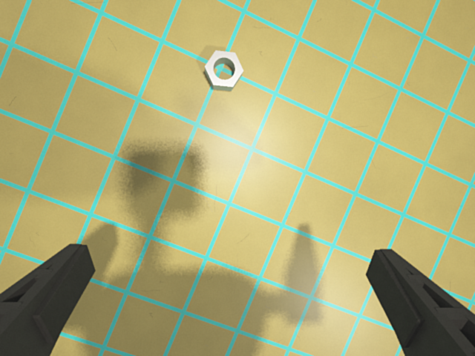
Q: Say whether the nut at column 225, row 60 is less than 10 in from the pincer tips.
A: Yep.
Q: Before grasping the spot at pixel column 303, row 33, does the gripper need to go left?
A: Nope.
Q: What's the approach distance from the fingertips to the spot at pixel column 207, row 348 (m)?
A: 0.022
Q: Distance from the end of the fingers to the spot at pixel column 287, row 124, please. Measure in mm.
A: 99
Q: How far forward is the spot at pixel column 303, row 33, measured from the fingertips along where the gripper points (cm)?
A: 11.6
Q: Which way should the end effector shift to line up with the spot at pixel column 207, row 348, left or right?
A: left
